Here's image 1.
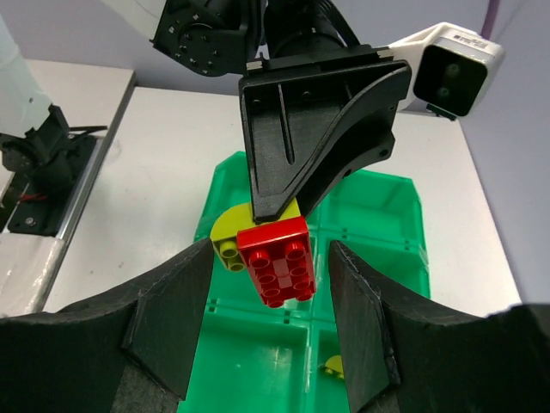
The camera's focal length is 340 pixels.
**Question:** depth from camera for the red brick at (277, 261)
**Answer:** ~15.6 centimeters

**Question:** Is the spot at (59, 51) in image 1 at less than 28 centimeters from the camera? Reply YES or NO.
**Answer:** NO

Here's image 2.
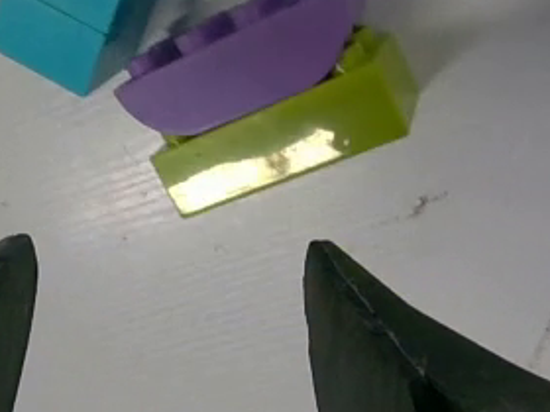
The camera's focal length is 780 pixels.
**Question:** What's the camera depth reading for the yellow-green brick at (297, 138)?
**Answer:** ~18.6 centimeters

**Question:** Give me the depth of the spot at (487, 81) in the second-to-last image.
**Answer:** ~19.9 centimeters

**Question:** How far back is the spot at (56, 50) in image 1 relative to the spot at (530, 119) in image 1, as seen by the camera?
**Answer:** ~13.9 centimeters

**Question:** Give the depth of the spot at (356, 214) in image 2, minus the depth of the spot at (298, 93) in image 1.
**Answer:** 3.1 centimeters

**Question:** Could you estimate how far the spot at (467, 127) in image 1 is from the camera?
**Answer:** ~70.5 centimeters

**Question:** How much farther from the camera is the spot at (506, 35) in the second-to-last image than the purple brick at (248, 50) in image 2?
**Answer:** 44.0 centimeters

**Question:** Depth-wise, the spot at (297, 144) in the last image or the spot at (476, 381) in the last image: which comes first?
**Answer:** the spot at (476, 381) in the last image

